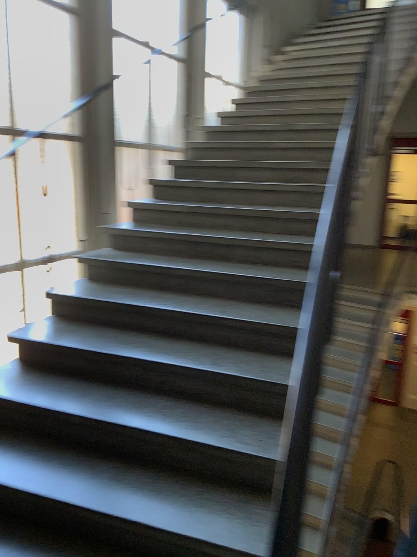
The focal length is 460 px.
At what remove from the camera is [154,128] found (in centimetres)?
465

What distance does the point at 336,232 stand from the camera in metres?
2.34

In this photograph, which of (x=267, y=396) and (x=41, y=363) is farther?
(x=41, y=363)

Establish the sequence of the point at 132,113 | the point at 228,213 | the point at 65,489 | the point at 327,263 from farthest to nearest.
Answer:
the point at 132,113
the point at 228,213
the point at 327,263
the point at 65,489

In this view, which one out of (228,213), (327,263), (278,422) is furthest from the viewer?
(228,213)

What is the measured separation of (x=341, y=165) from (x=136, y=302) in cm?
160

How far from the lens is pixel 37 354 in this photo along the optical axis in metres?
2.37

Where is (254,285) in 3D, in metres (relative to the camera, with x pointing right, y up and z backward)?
(0.26, -0.07, -2.60)

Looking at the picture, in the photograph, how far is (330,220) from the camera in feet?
8.00

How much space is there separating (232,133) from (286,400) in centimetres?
365

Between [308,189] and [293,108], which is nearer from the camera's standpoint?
[308,189]

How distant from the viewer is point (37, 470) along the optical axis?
1844 millimetres

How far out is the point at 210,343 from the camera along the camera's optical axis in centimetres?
236

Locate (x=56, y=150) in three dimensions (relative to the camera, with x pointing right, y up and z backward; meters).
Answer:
(-1.05, 0.85, -3.20)

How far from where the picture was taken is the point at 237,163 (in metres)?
3.79

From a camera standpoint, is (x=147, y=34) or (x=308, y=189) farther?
(x=147, y=34)

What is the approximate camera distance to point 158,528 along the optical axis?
5.14 feet

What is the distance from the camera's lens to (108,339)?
246 cm

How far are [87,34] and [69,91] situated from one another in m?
0.44

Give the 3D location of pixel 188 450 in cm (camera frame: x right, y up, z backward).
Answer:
(-7, -71, -185)

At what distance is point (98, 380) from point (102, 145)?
6.18ft

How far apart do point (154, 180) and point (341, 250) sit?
2.00 metres

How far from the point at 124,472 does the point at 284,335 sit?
3.14ft
